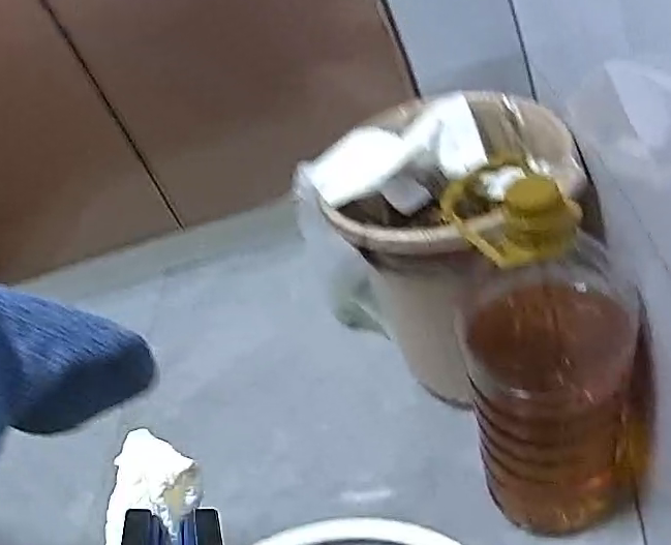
Q1. distance from camera to point [597, 198] (centimetres)?
A1. roughly 57 cm

Q2. What distance separates point [486, 477] from the camera (centimetres)?
A2. roughly 63 cm

Q3. Report the depth value at point [164, 218]. I need it in centimetres.
A3. roughly 109 cm

Q4. At what distance from the camera does point [60, 417] appear (centimetres)?
A4. roughly 39 cm

Q5. From where this photo was taken, how far away is point [126, 250] (centimetres)?
A5. roughly 112 cm

Q6. Estimate the distance from the camera to point [91, 160]. I need it in centimetres.
A6. roughly 101 cm

Q7. What's the camera's distance to point [275, 289] (centimetres)?
A7. roughly 104 cm

